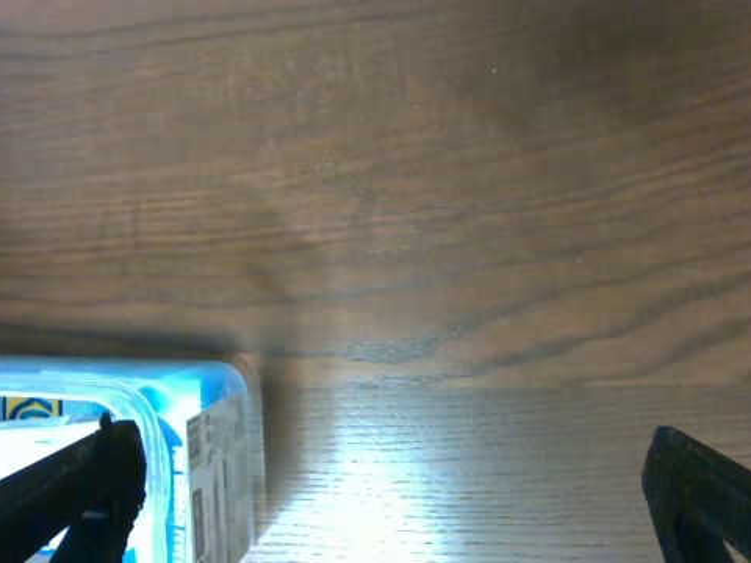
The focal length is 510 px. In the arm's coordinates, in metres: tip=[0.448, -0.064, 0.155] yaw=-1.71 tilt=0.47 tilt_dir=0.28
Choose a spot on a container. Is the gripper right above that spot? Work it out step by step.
Container: at (155, 393)
Where the gripper would land: (459, 348)
Offset right in the image ~ -0.128 m
Offset up in the image ~ -0.017 m
Image right, in the arm's axes = (cos(yaw), sin(yaw)) = (cos(-1.71), sin(-1.71)) = (-0.139, -0.990)
Image up, in the arm's axes = (-sin(yaw), cos(yaw)) = (0.990, -0.139)
Move = offset right * image right + offset up * image up = -0.128 * (-0.139, -0.990) + (-0.017) * (0.990, -0.139) = (0.001, 0.129) m
Goal = tip + move = (0.448, -0.064) + (0.001, 0.129) = (0.449, 0.065) m
Length of the move = sqrt(0.001**2 + 0.129**2) = 0.129 m
Lined up (within 0.02 m)? 0.129 >= 0.02, so no
